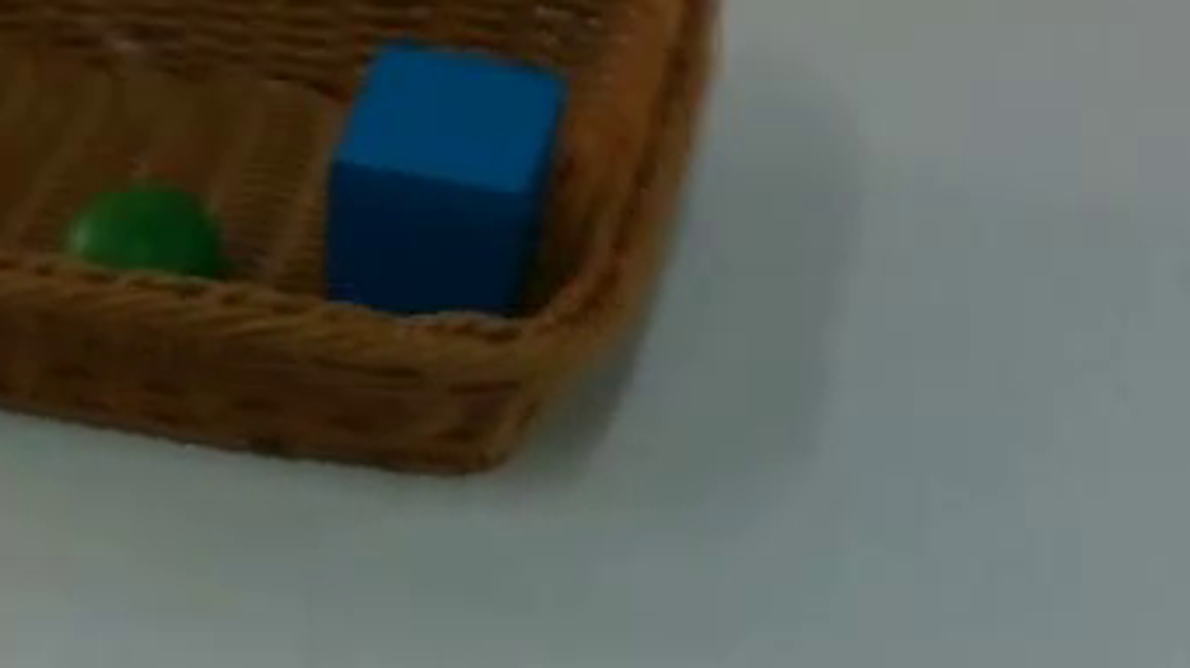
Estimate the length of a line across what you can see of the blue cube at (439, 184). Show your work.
Real span ≈ 5.1 cm
Edge pixels: (335, 163), (541, 205)
Span in the image = sqrt((541 - 335)^2 + (205 - 163)^2) = 210 px
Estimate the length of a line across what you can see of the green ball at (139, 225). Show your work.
Real span ≈ 3.5 cm
Edge pixels: (80, 219), (219, 235)
Span in the image = sqrt((219 - 80)^2 + (235 - 219)^2) = 140 px
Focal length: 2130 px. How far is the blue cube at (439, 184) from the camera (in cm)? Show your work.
Depth = focal length * real span / span in the image = 2130 * 5.1 / 210 = 51.7 cm
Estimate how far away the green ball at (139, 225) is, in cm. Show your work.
Depth = focal length * real span / span in the image = 2130 * 3.5 / 140 = 53.2 cm
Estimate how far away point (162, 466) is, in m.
0.549
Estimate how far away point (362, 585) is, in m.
0.521
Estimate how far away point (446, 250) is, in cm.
53.1
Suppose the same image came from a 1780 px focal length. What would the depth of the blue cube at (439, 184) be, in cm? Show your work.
Depth = focal length * real span / span in the image = 1780 * 5.1 / 210 = 43.2 cm
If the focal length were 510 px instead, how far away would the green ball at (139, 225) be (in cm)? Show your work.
Depth = focal length * real span / span in the image = 510 * 3.5 / 140 = 12.8 cm
